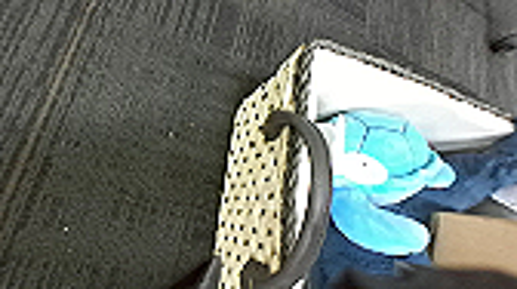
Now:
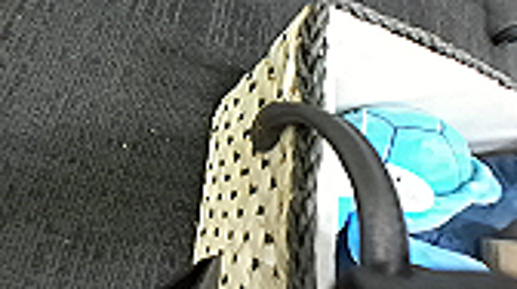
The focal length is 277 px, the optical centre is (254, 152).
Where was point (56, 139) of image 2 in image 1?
[125, 129]
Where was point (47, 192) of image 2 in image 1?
[120, 165]
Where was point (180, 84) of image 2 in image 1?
[210, 89]
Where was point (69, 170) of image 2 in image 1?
[133, 151]
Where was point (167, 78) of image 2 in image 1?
[201, 84]
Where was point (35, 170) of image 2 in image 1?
[112, 150]
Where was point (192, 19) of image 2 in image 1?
[220, 38]
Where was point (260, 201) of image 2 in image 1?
[266, 175]
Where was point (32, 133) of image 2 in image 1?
[110, 124]
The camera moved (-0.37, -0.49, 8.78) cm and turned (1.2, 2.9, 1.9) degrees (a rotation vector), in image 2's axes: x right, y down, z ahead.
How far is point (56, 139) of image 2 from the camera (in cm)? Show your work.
In image 1: (125, 129)
Lens distortion: small
With the camera's turn undone = (125, 129) rotated by (-1.2, -2.9, -1.9) degrees = (107, 139)
Parallax in x = 107 − 56 = 51 px
Pixels from centre = 107 − 254 = -147 px
Depth = (focal length × move right − pixels from centre × move ahead) ÷ parallax = (277 × (-0.37) − (-147) × 8.78) ÷ 51 = (-102.49 − (-1290.66)) ÷ 51 = 1188.17 ÷ 51 = 23.3 cm
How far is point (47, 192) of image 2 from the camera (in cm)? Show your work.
In image 1: (120, 165)
Lens distortion: small
With the camera's turn undone = (120, 165) rotated by (-1.2, -2.9, -1.9) degrees = (103, 176)
Parallax in x = 103 − 47 = 56 px
Pixels from centre = 103 − 254 = -151 px
Depth = (focal length × move right − pixels from centre × move ahead) ÷ parallax = (277 × (-0.37) − (-151) × 8.78) ÷ 56 = (-102.49 − (-1325.78)) ÷ 56 = 1223.29 ÷ 56 = 21.8 cm
